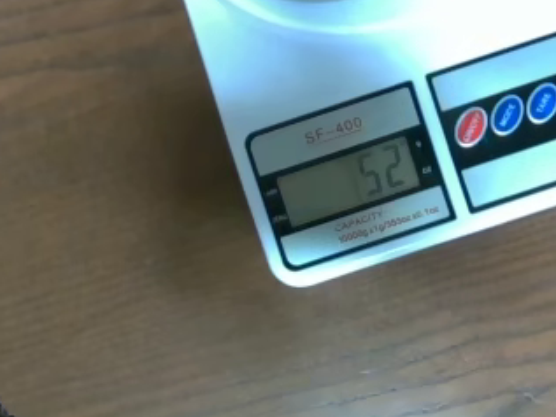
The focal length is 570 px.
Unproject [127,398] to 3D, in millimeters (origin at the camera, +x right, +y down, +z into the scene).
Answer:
(-61, 78, 229)

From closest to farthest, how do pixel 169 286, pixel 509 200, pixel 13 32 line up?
1. pixel 509 200
2. pixel 169 286
3. pixel 13 32

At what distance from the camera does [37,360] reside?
23.5 cm

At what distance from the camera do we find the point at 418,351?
0.223m

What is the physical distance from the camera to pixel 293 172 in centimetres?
21.9

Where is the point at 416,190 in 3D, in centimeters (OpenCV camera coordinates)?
(5.3, -0.7, 21.7)

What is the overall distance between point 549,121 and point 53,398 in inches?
8.87

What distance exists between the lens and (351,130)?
0.717ft

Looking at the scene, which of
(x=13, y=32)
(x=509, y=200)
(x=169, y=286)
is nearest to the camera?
(x=509, y=200)

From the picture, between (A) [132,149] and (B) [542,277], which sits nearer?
(B) [542,277]

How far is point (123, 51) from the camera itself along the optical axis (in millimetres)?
254

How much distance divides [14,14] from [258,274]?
161mm

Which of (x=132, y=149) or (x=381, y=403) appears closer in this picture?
(x=381, y=403)

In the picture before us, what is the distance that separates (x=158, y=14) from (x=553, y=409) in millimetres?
232

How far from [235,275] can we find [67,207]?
78mm

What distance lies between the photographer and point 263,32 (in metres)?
0.224

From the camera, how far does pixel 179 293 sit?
0.769ft

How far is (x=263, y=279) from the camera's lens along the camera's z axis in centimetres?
23.2

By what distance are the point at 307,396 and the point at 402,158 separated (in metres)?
0.101

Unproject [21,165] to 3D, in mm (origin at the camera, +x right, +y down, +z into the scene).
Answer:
(-111, -18, 249)

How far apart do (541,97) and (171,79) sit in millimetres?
150

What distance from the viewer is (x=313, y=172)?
0.717 ft
